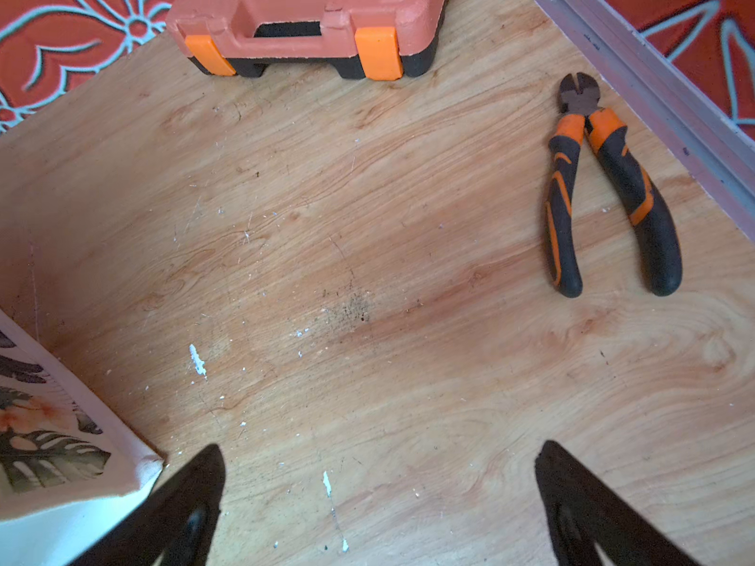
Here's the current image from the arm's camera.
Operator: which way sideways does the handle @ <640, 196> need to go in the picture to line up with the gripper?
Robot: left
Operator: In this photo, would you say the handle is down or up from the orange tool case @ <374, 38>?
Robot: down
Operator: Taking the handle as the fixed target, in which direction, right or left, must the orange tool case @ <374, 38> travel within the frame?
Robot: right
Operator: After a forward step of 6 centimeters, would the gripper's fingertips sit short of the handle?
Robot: yes
